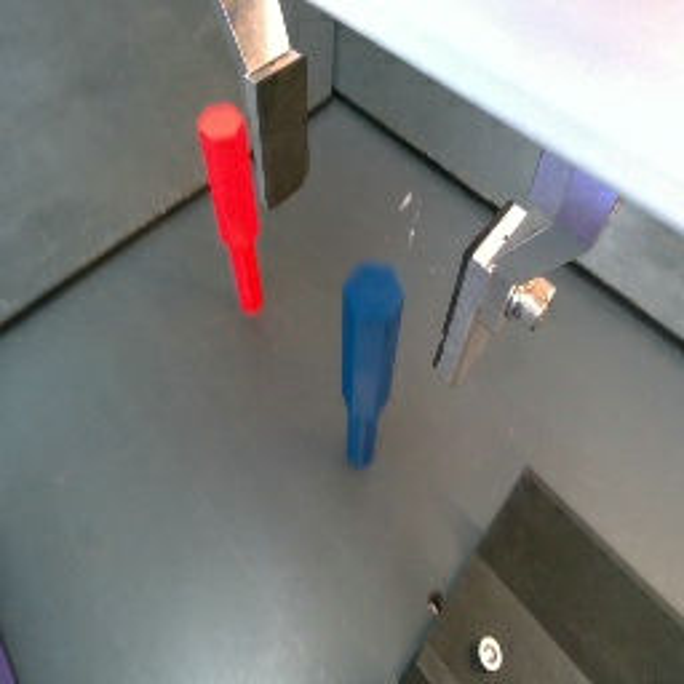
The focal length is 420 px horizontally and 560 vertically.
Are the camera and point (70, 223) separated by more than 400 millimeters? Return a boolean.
false
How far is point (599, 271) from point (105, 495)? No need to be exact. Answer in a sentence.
It comes to 325 millimeters.
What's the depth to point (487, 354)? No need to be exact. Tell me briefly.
263 millimeters from the camera.
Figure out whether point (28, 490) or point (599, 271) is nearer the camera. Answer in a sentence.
Point (28, 490) is closer to the camera.
